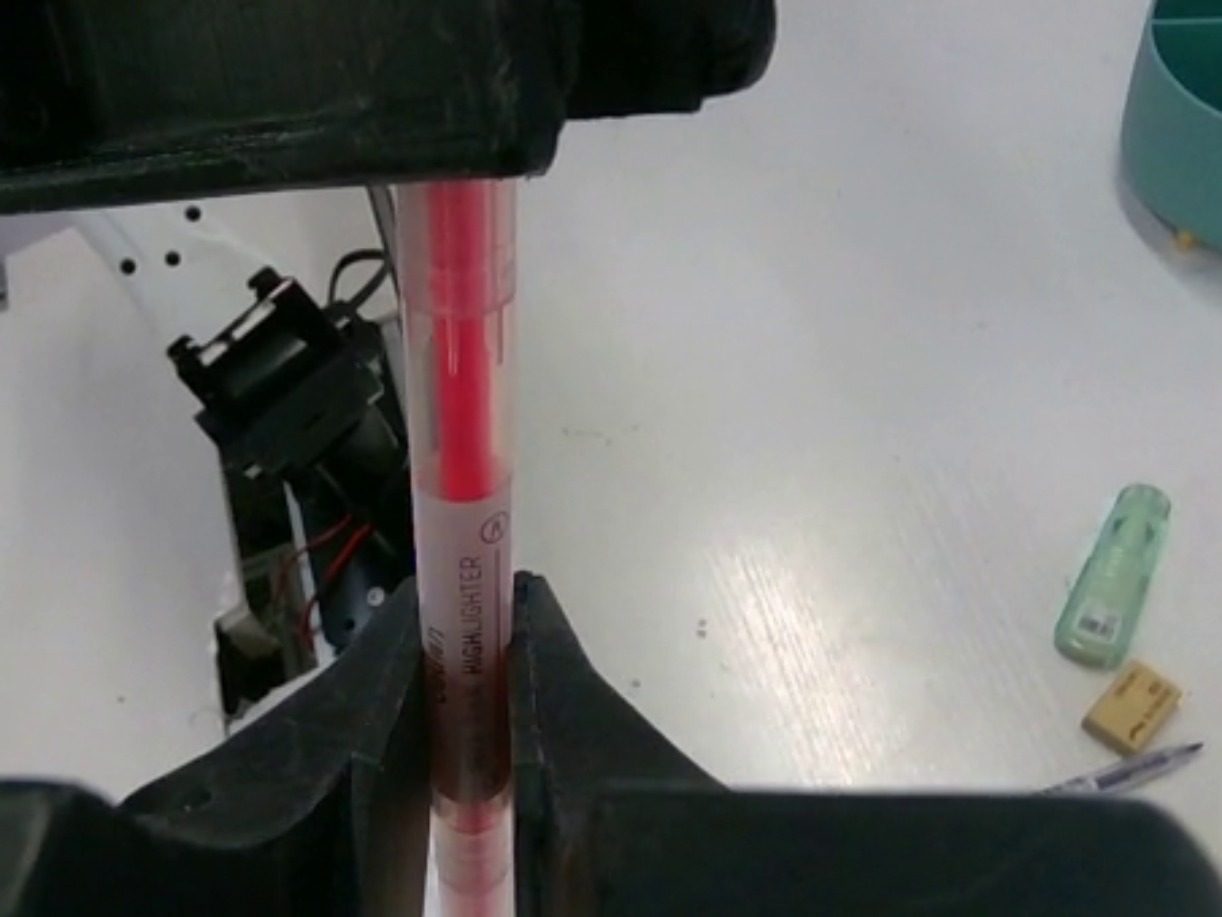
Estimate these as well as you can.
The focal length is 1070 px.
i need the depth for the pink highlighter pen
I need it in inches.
3.7 in.

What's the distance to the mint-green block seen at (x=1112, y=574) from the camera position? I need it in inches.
17.6 in.

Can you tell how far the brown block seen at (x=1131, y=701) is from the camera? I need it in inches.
16.6 in.

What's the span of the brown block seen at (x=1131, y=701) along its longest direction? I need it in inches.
1.4 in.

